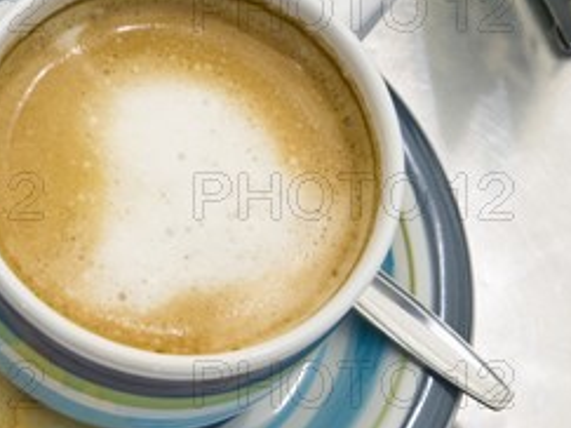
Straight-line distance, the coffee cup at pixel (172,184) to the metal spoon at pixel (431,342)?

The distance is about 7.3 centimetres.

